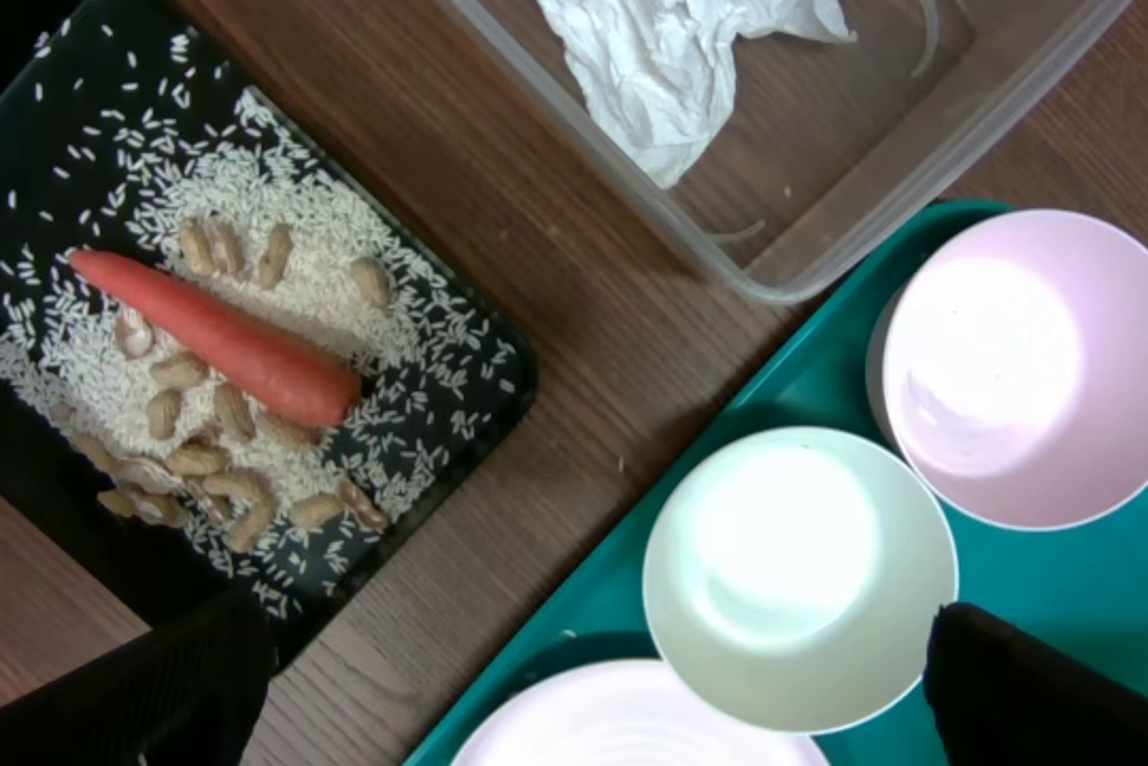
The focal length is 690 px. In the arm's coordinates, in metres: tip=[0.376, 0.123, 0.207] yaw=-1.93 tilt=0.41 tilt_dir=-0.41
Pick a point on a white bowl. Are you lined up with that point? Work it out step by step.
White bowl: pixel (800, 571)
Where the gripper would land: (587, 437)
Gap right in the picture ≈ 0.092 m
Gap up in the picture ≈ -0.055 m
Picture right, in the arm's axes = (cos(yaw), sin(yaw)) = (cos(-1.93), sin(-1.93)) = (-0.352, -0.936)
Picture up, in the arm's axes = (-sin(yaw), cos(yaw)) = (0.936, -0.352)
Move = gap right × picture right + gap up × picture up = 0.092 × (-0.352, -0.936) + (-0.055) × (0.936, -0.352) = (-0.084, -0.067) m
Goal = tip + move = (0.376, 0.123) + (-0.084, -0.067) = (0.292, 0.056) m
Distance to move = √((-0.084)² + (-0.067)²) = 0.107 m
Lined up (within 0.02 m)? 0.107 ≥ 0.02, so no
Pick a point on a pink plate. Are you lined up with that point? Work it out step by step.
Pink plate: pixel (611, 713)
Where the gripper would land: (587, 437)
Gap right in the picture ≈ 0.012 m
Gap up in the picture ≈ -0.123 m
Picture right, in the arm's axes = (cos(yaw), sin(yaw)) = (cos(-1.93), sin(-1.93)) = (-0.352, -0.936)
Picture up, in the arm's axes = (-sin(yaw), cos(yaw)) = (0.936, -0.352)
Move = gap right × picture right + gap up × picture up = 0.012 × (-0.352, -0.936) + (-0.123) × (0.936, -0.352) = (-0.119, 0.032) m
Goal = tip + move = (0.376, 0.123) + (-0.119, 0.032) = (0.257, 0.155) m
Distance to move = √((-0.119)² + 0.032²) = 0.123 m
Lined up (within 0.02 m)? 0.123 ≥ 0.02, so no
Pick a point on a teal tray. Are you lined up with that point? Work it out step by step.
Teal tray: pixel (1144, 588)
Where the gripper would land: (587, 437)
Gap right in the picture ≈ 0.251 m
Gap up in the picture ≈ -0.065 m
Picture right, in the arm's axes = (cos(yaw), sin(yaw)) = (cos(-1.93), sin(-1.93)) = (-0.352, -0.936)
Picture up, in the arm's axes = (-sin(yaw), cos(yaw)) = (0.936, -0.352)
Move = gap right × picture right + gap up × picture up = 0.251 × (-0.352, -0.936) + (-0.065) × (0.936, -0.352) = (-0.149, -0.212) m
Goal = tip + move = (0.376, 0.123) + (-0.149, -0.212) = (0.227, -0.089) m
Distance to move = √((-0.149)² + (-0.212)²) = 0.259 m
Lined up (within 0.02 m)? 0.259 ≥ 0.02, so no
